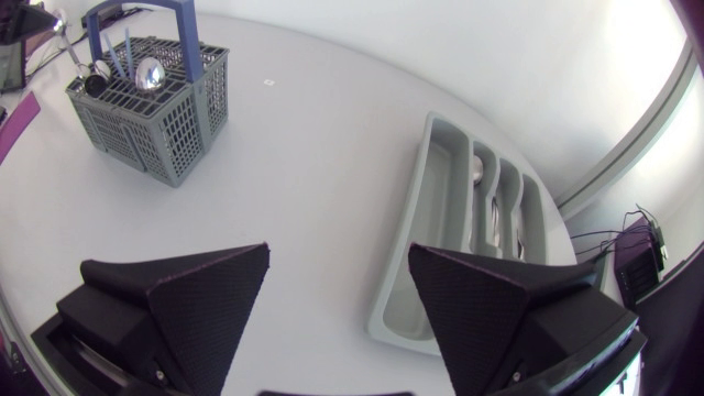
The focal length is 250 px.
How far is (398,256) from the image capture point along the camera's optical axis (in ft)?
0.82

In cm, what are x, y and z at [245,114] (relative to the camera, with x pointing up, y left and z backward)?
(11.0, 15.0, -36.0)

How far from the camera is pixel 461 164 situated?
373 millimetres

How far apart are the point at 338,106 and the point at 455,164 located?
0.23 metres

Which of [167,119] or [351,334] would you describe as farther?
[351,334]

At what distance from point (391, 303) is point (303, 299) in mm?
99

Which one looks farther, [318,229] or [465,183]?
[465,183]

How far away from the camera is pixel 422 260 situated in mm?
92

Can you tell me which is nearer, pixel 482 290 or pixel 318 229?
pixel 482 290

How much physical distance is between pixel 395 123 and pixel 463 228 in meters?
0.24

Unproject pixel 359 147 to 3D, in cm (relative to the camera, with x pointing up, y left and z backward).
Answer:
(5.8, -2.6, -38.2)

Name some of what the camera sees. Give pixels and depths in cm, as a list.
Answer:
- basket [155, 100]: 18.1 cm
- tray [462, 221]: 29.5 cm

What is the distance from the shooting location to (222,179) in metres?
0.29

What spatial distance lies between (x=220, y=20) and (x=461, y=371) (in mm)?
832

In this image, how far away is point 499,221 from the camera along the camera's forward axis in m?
0.37

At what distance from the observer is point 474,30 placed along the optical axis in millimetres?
460

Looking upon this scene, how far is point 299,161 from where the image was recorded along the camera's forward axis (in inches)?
13.29

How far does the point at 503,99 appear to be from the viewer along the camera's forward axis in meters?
0.57
